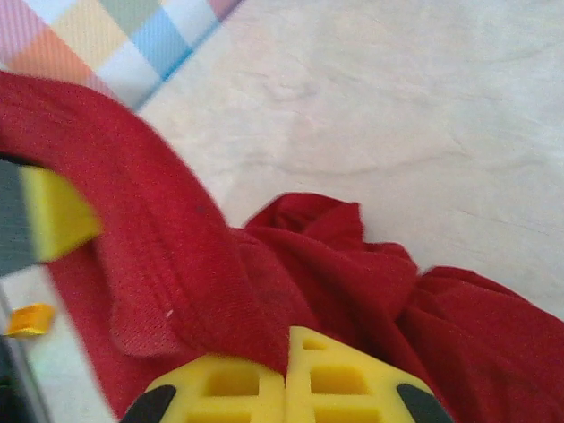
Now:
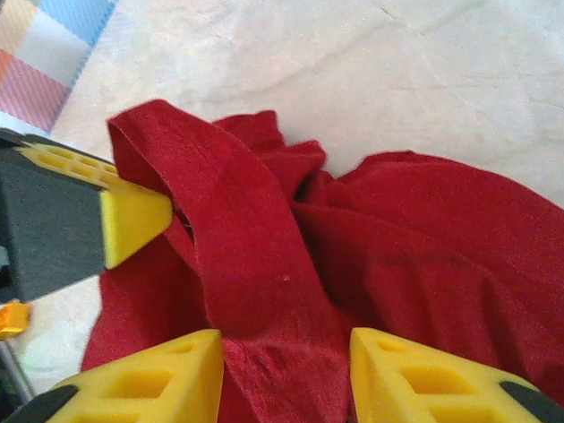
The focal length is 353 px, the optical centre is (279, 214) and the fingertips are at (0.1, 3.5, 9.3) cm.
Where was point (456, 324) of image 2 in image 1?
out of view
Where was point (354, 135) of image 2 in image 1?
[418, 240]
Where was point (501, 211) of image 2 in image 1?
[561, 352]
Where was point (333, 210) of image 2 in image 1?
[428, 315]
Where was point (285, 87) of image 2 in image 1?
[357, 178]
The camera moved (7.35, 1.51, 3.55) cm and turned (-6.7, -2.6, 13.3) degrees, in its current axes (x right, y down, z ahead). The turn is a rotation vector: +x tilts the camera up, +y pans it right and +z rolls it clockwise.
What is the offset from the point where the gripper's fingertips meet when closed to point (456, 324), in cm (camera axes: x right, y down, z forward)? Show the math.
Match in image 1: out of view, so can't triangulate
Estimated depth ≈ 12.3 cm
Right of the camera = (x − centre x) × depth ÷ focal length = (456 − 279) × 12.3 ÷ 353 = 6.2 cm
Down from the camera = (y − centre y) × depth ÷ focal length = (324 − 214) × 12.3 ÷ 353 = 3.8 cm
Offset = (right, down, depth) − fingertips = (6.2, 3.8, 12.3) − (0.1, 3.5, 9.3) = (6.1, 0.3, 3.0) cm
Between the fingers? no
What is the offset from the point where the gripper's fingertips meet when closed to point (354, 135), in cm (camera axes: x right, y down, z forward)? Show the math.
Match in image 1: (418, 240)
Lens distortion: small
Without the rotation = (418, 240) rotated by (6.7, 2.6, -13.3) degrees = (435, 164)
Shift in x = 435 − 354 = 81 px
Pixels from centre = 435 − 279 = 156 px
Depth = (focal length × move right − pixels from centre × move ahead) ÷ shift = (353 × 7.35 − 156 × 3.55) ÷ 81 = (2594.55 − 553.8) ÷ 81 = 2040.75 ÷ 81 = 25.2 cm
Right of the camera = (x − centre x) × depth ÷ focal length = (354 − 279) × 25.2 ÷ 353 = 5.4 cm
Down from the camera = (y − centre y) × depth ÷ focal length = (135 − 214) × 25.2 ÷ 353 = -5.6 cm
Offset = (right, down, depth) − fingertips = (5.4, -5.6, 25.2) − (0.1, 3.5, 9.3) = (5.3, -9.1, 15.9) cm
Between the fingers? no
